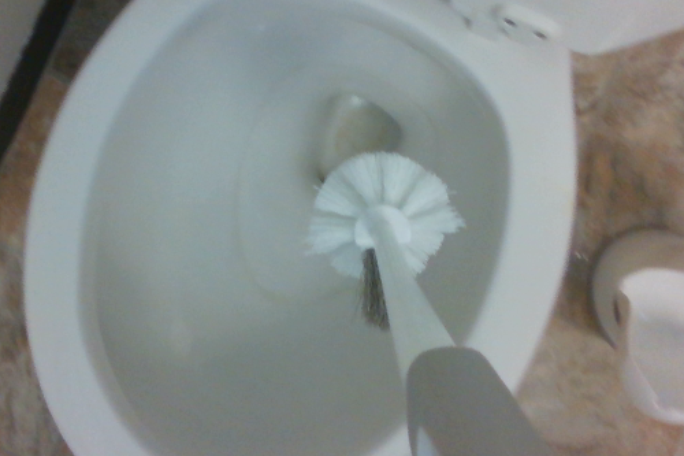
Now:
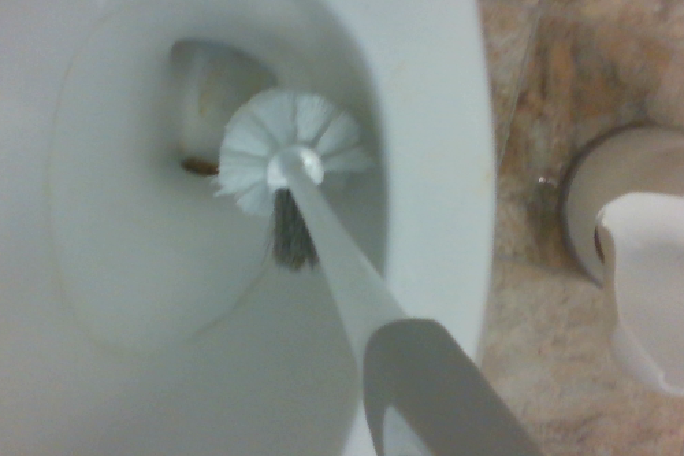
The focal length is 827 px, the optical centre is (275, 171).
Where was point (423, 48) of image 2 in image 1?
[536, 122]
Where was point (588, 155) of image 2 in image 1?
[615, 242]
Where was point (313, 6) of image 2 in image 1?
[468, 89]
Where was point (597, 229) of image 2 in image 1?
[616, 296]
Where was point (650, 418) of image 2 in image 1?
[638, 453]
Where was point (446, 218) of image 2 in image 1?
[538, 224]
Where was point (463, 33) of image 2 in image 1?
[561, 117]
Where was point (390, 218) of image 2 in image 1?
[503, 220]
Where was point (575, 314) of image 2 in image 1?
[589, 362]
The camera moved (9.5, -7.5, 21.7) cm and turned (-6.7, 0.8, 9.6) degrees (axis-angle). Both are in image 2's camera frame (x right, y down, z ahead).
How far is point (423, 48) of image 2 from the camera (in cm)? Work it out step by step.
Match in image 1: (536, 122)
Lens distortion: small
Without the rotation = (536, 122) rotated by (6.7, -0.8, -9.6) degrees = (508, -18)
Parallax in x = 508 - 423 = 85 px
Pixels from centre = 508 - 275 = 233 px
Depth = (focal length * move right - pixels from centre * move ahead) / parallax = (827 * 9.5 - 233 * 21.7) / 85 = (7856.5 - 5056.1) / 85 = 2800.4 / 85 = 32.9 cm
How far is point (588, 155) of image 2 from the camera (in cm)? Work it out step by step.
Match in image 1: (615, 242)
Lens distortion: small
Without the rotation = (615, 242) rotated by (6.7, -0.8, -9.6) degrees = (601, 89)
Parallax in y = 89 - 155 = -66 px
Pixels from centre = 89 - 171 = -82 px
Depth = (focal length * move down - pixels from centre * move ahead) / parallax = (827 * (-7.5) - (-82) * 21.7) / (-66) = (-6202.5 - (-1779.4)) / (-66) = -4423.1 / (-66) = 67.0 cm
